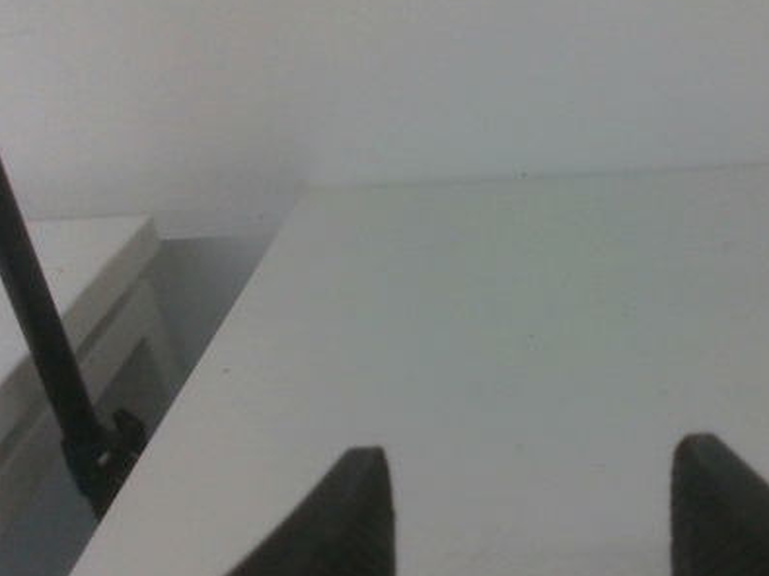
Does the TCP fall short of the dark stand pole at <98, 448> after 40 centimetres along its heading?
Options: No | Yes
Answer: No
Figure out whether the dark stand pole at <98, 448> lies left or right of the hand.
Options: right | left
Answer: left
